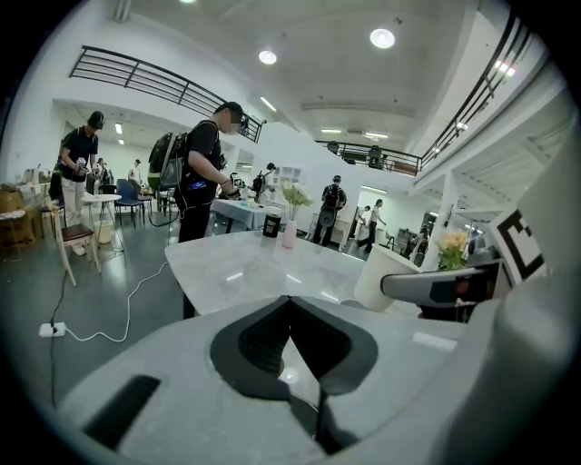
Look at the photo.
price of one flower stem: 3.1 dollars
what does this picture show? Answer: a wide fisheye view from a gripper of a large white hall where several people stand among tables, chairs and flowers.
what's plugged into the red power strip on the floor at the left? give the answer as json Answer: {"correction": "the power strip on the floor is white, not red", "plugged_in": "cables run from it, but what they power isn't clear"}
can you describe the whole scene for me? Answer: it's a big, bright indoor space with white walls, a high ceiling and black railings along an upper level. several people are standing around, some wearing caps and backpacks, near tables and chairs. up close there's a pale table with flowers on it, and dark gripper fingers show at the bottom of the view.
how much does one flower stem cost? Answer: 3.1 dollars
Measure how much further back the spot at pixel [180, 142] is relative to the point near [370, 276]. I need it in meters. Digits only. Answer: 0.46
